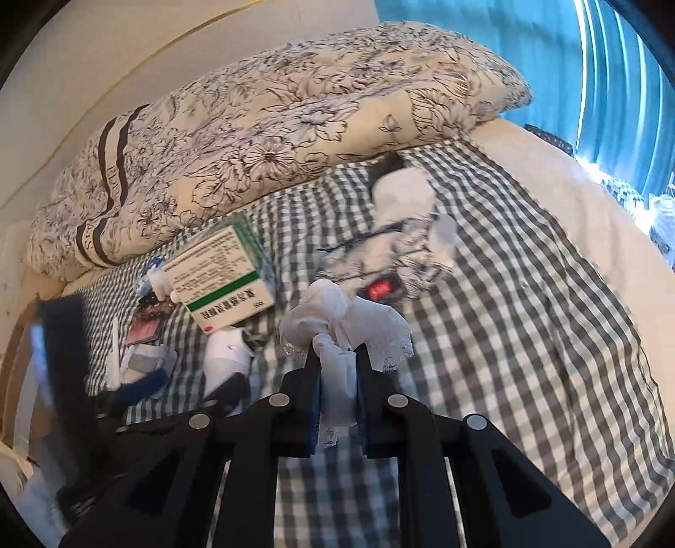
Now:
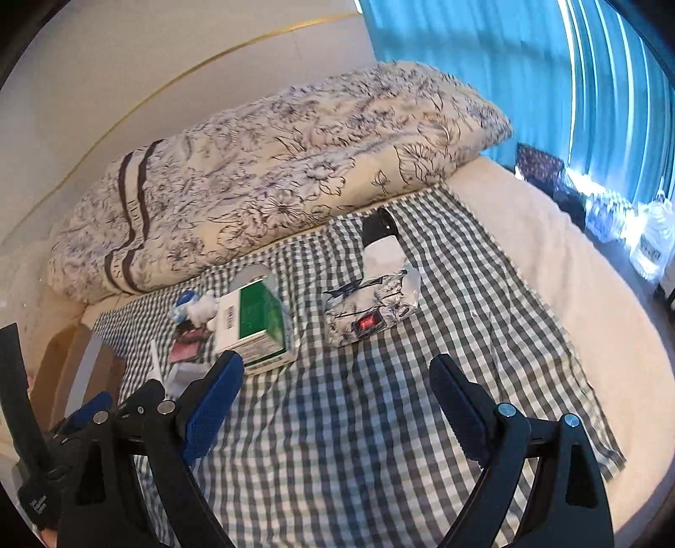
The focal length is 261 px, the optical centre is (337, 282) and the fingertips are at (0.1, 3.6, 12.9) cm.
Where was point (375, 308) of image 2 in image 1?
[392, 269]
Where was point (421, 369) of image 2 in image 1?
[460, 361]
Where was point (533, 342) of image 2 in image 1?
[600, 323]
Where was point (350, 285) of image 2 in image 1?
[353, 239]
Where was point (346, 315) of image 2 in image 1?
[349, 278]
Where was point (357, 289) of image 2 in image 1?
[365, 238]
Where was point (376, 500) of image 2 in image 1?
out of view
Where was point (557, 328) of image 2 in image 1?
[622, 306]
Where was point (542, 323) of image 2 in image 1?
[606, 300]
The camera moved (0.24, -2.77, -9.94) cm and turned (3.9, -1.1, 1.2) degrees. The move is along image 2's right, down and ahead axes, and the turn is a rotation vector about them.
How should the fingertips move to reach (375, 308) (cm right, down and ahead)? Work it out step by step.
Match in image 1: (392, 269)
Lens distortion: small
Without the rotation = (392, 269) rotated by (-3.9, 1.1, -1.2) degrees = (397, 286)
Parallax in x = 397 - 375 = 22 px
Pixels from centre = 397 - 337 = 60 px
Depth = (focal length * move right - pixels from centre * move ahead) / parallax = (261 * 0.24 - 60 * (-9.94)) / 22 = (62.64 - (-596.4)) / 22 = 659.04 / 22 = 30.0 cm
Right of the camera ≈ 4.5 cm
Down from the camera ≈ 3.1 cm
From the fingertips = (right, down, depth) - fingertips = (4.5, 3.1, 30.0) - (0.1, 3.6, 12.9) = (4.4, -0.5, 17.1) cm
Between the fingers? no
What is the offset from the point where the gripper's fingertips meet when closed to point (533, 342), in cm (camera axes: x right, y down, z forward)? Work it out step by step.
Match in image 1: (600, 323)
Lens distortion: too large to triangulate
Depth ≈ 22.0 cm
Right of the camera ≈ 21.6 cm
Down from the camera ≈ 6.6 cm
From the fingertips = (right, down, depth) - fingertips = (21.6, 6.6, 22.0) - (0.1, 3.6, 12.9) = (21.5, 3.0, 9.1) cm
Between the fingers? no
